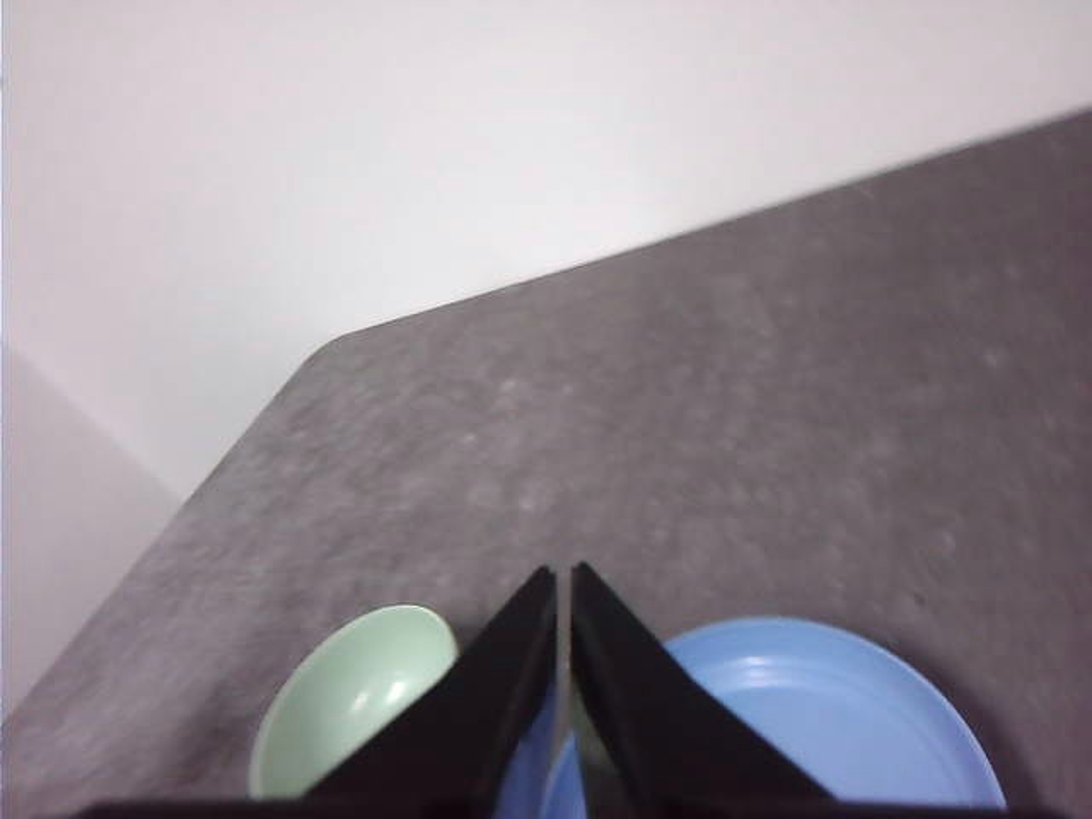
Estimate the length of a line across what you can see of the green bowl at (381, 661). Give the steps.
Real size ≈ 13.7 cm
Opposite edges: (249, 772), (435, 614)
Size in pixels = √((435 - 249)² + (772 - 614)²) = 244 px
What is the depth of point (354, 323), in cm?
103.6
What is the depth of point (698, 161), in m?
0.733
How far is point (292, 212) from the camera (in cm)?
92.3
